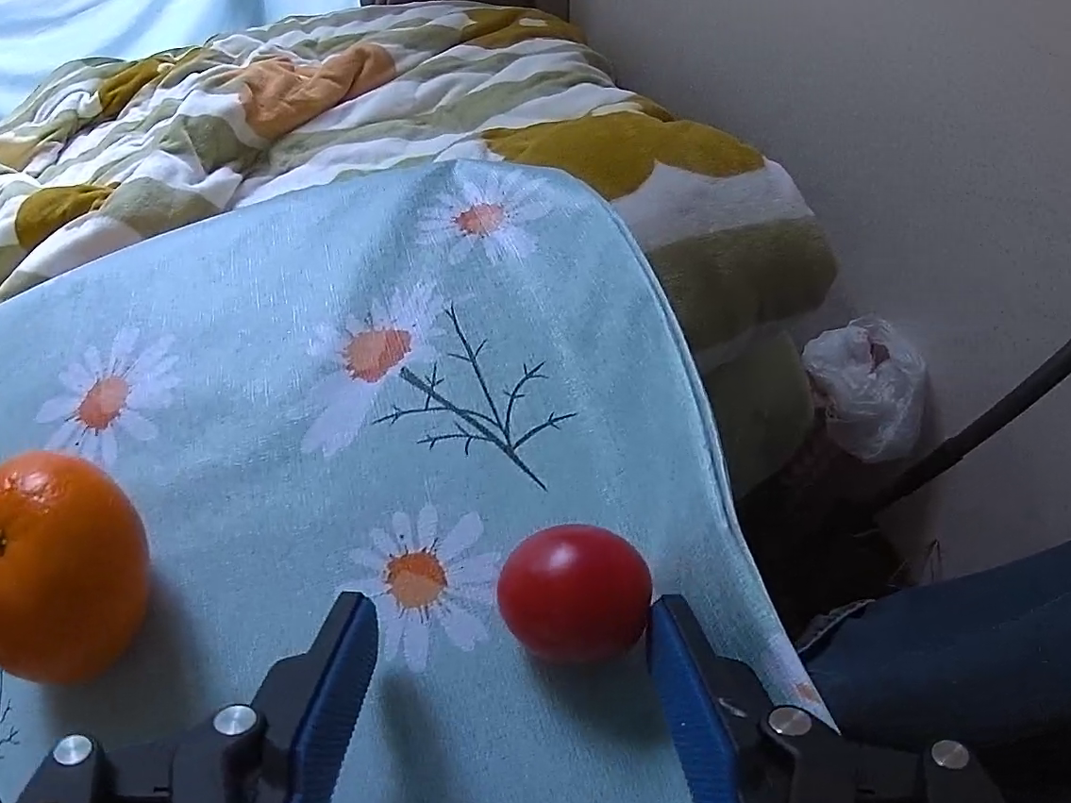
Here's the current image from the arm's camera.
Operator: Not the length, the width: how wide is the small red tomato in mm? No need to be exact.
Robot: Something like 33 mm.
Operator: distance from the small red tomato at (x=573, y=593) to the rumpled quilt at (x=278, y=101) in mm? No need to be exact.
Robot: The distance is about 718 mm.
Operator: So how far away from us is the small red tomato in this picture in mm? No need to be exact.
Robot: The depth is 111 mm.
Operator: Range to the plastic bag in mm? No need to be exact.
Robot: 518 mm, roughly.
